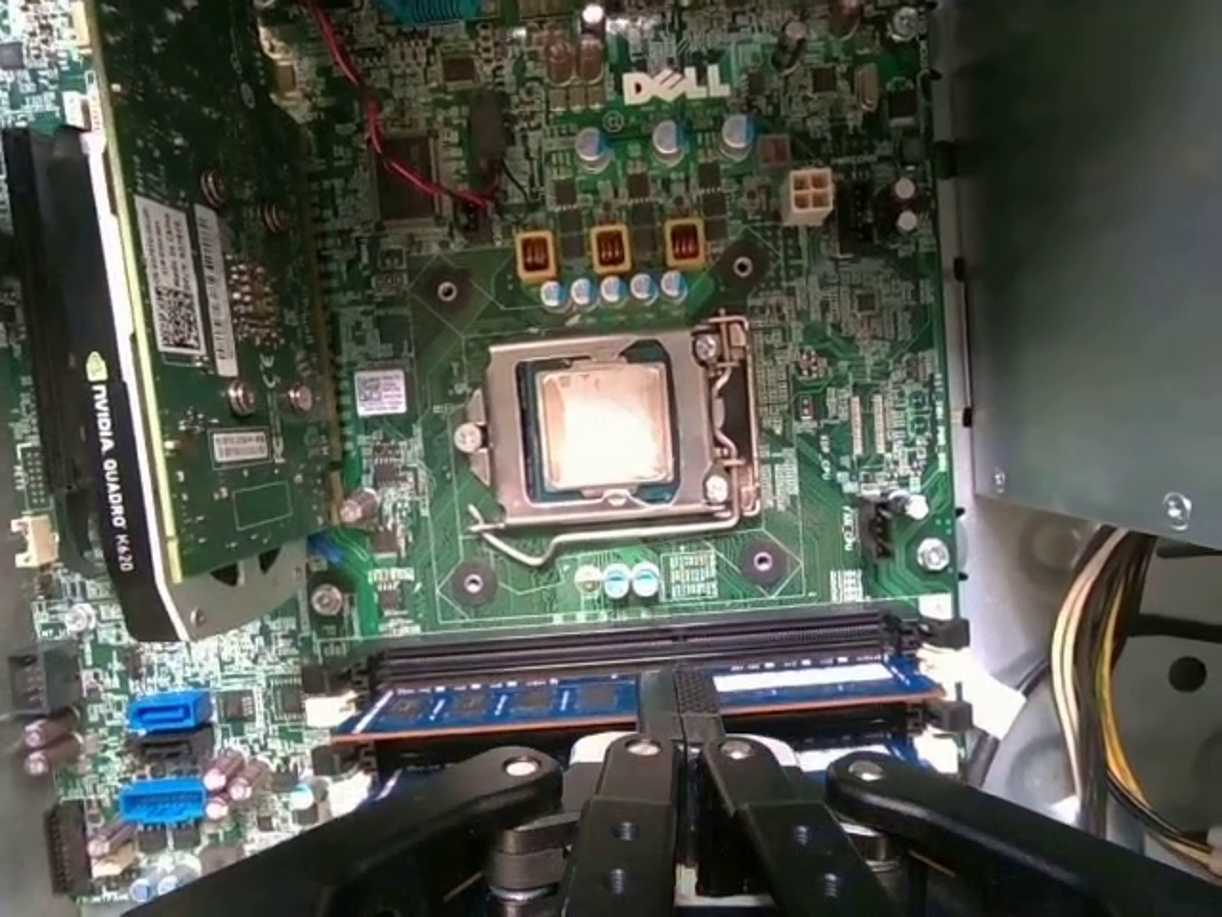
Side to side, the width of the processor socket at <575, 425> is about 5cm.
